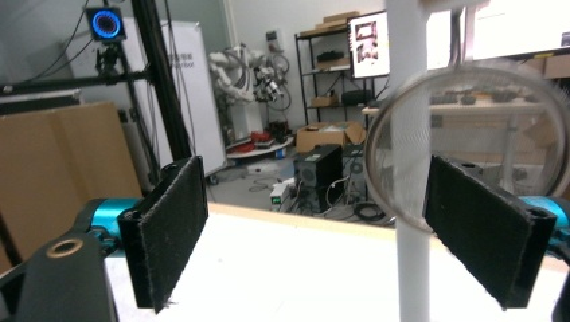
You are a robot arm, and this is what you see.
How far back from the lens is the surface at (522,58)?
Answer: That's 58.4 inches.
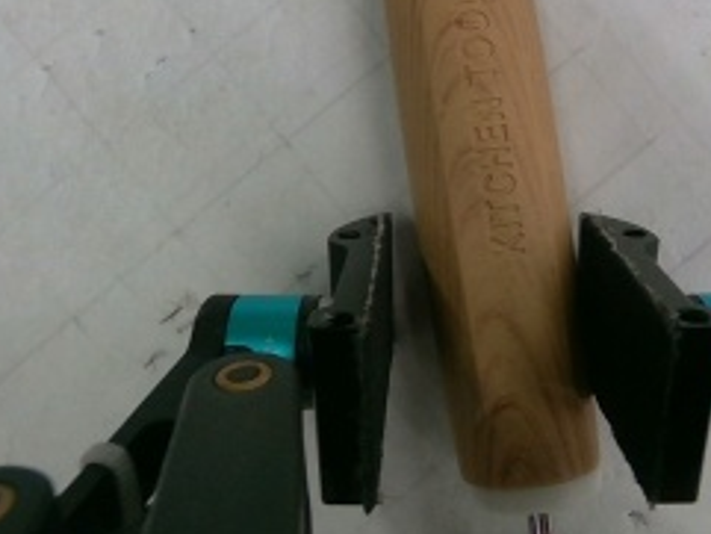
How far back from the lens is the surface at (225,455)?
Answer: That's 2.2 inches.
